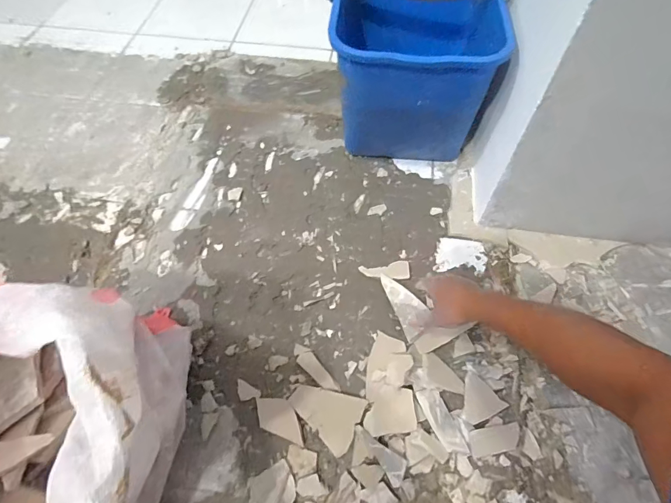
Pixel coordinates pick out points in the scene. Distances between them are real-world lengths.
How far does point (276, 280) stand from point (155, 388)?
0.916ft

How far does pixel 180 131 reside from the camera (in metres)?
0.958

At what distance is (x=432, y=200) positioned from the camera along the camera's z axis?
831 mm

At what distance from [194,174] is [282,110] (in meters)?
0.275

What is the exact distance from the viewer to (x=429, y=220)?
0.807 metres

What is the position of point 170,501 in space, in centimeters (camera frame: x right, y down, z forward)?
(-23.4, 35.7, 61.2)

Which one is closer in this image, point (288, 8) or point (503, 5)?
point (503, 5)

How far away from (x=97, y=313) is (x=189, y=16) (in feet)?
3.933

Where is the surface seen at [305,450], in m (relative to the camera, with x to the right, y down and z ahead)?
(-0.043, 0.299, 0.624)

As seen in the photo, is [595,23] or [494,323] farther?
[595,23]

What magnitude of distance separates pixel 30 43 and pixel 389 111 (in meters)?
1.110

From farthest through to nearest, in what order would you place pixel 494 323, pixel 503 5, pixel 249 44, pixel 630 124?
1. pixel 249 44
2. pixel 630 124
3. pixel 503 5
4. pixel 494 323

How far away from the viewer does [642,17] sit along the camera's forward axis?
23.61 inches

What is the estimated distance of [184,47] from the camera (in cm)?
111.6

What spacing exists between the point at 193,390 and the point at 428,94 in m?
0.655

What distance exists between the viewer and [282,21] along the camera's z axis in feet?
3.876

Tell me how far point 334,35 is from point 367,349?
52.8cm

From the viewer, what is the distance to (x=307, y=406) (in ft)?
2.127

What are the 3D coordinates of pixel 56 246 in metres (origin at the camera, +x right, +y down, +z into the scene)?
(-0.549, -0.014, 0.815)

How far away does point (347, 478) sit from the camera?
59.9 centimetres

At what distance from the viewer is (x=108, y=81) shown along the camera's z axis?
1.056 meters

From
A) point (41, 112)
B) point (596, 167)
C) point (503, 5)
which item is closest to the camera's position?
point (503, 5)
